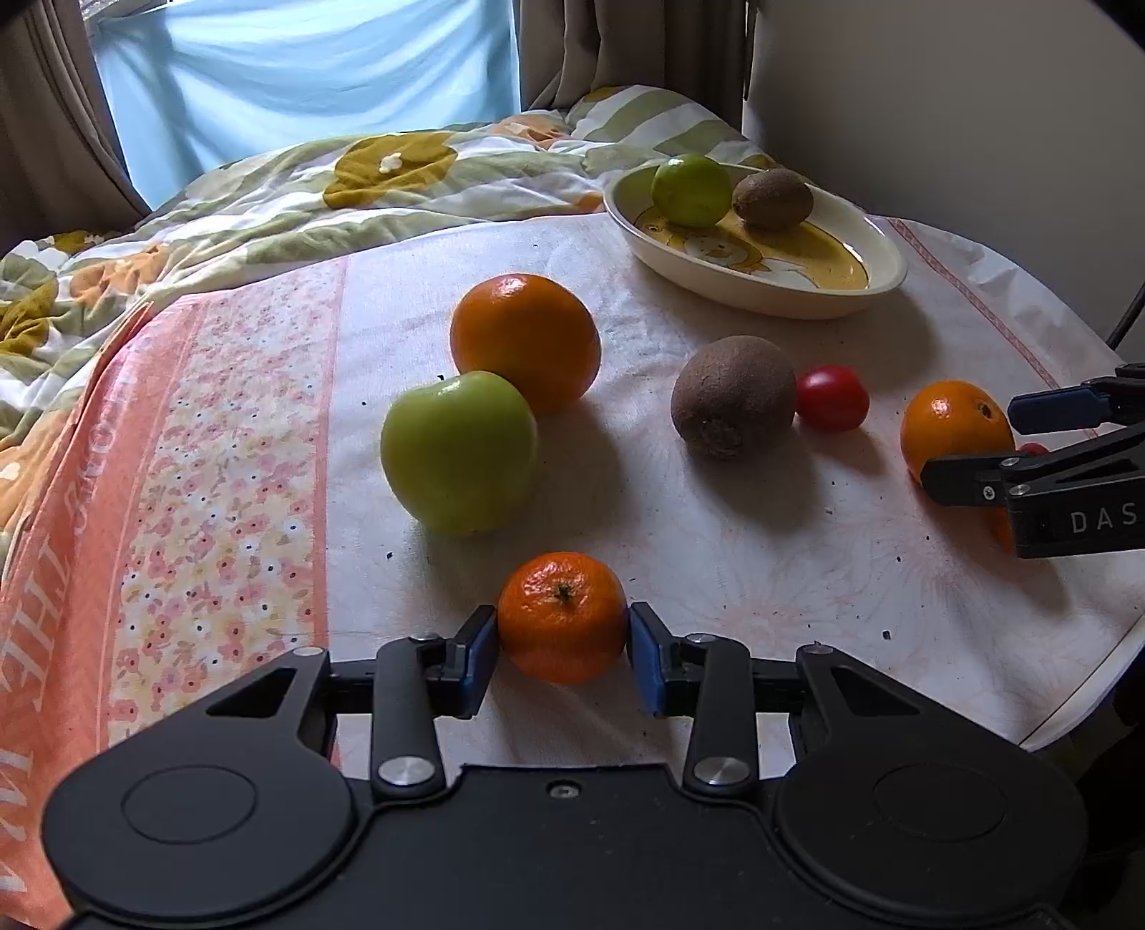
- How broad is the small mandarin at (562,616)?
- 3.4 centimetres.
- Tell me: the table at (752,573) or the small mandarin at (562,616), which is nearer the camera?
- The small mandarin.
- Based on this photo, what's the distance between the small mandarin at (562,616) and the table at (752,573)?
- 8.3 centimetres.
